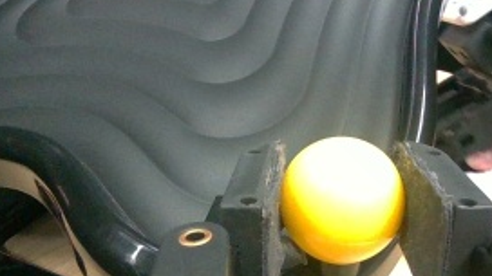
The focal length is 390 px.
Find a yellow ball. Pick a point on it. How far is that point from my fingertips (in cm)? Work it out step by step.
Where the fingertips would meet: pixel (340, 185), depth ~ 11.2 cm
Yellow ball: pixel (340, 199), depth ~ 9.0 cm
Forward = object depth - fingertip depth = 9.0 - 11.2 = -2.2 cm
Right of the fingertips ~ -0.2 cm
Down from the fingertips ~ 0.2 cm
Distance = sqrt(forward**2 + right**2 + down**2) = sqrt((-2.2)**2 + (-0.2)**2 + 0.2**2) = 2.2 cm
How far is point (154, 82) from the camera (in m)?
0.18
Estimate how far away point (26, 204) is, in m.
0.26
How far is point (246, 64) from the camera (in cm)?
18.8
